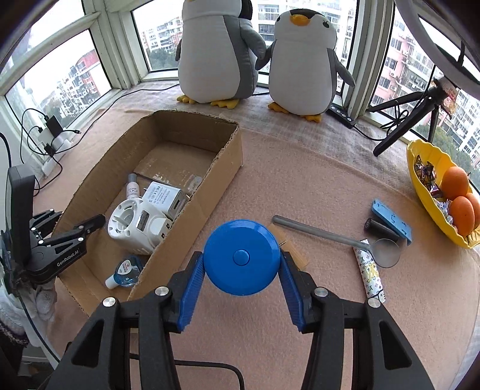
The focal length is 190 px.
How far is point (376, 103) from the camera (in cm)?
27.8
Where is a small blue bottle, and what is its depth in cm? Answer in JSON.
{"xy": [127, 272], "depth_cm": 16.2}
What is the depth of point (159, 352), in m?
0.042
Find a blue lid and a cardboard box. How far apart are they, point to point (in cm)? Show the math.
Blue lid: pixel (240, 253), depth ~ 11.0 cm
Cardboard box: pixel (190, 152), depth ~ 26.5 cm
Offset across the image ~ 13.5 cm
Depth offset = 26.5 - 11.0 = 15.5 cm
Total distance = sqrt(offset across the image**2 + depth offset**2) = sqrt(13.5**2 + 15.5**2) = 20.6 cm
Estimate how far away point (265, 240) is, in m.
0.113
